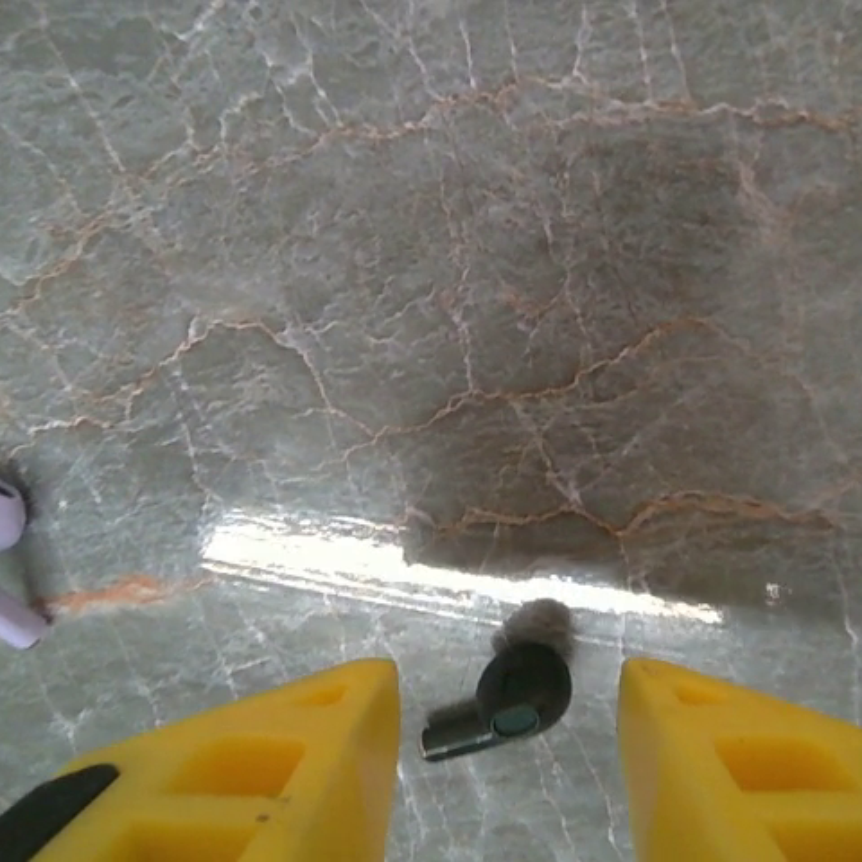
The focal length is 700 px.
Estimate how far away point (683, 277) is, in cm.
9.6
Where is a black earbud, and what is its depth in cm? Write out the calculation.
Position in the image: (525, 683)
Endpoints: (483, 672), (504, 743)
Size in the image = √((504 − 483)² + (743 − 672)²) = 74 px
True size ≈ 1.1 cm
Distance from the camera = focal length × true size / size in the image = 700 × 1.1 / 74 = 10.4 cm
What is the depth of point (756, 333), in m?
0.096
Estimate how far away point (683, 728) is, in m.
0.071
